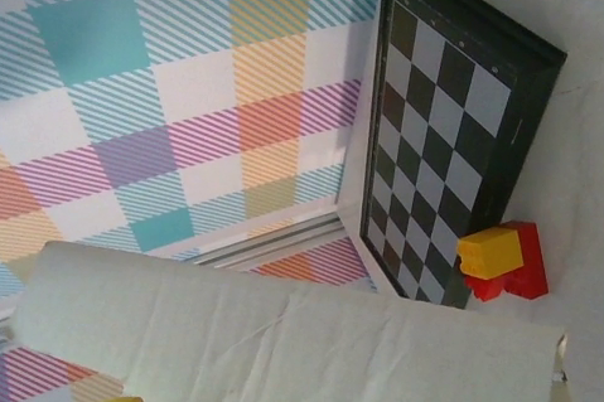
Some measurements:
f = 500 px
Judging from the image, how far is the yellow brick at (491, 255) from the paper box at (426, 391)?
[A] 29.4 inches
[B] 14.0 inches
B
